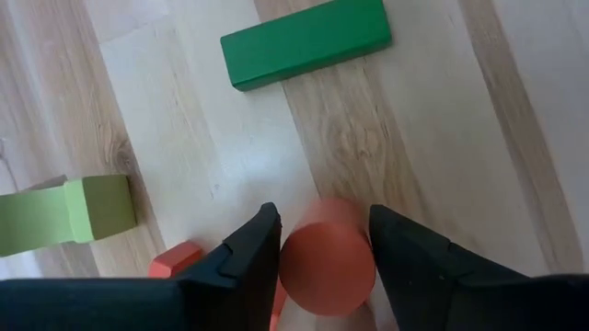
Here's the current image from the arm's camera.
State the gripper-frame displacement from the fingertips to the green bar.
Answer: Left 0.6 cm / up 6.3 cm / forward 4.7 cm
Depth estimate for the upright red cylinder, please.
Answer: 8.9 cm
